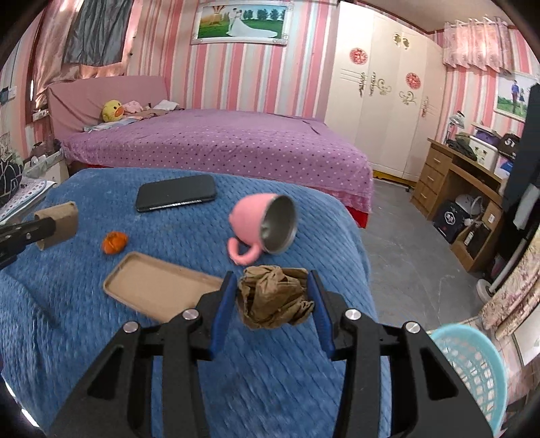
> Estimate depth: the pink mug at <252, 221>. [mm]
246
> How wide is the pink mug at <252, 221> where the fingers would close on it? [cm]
8.9
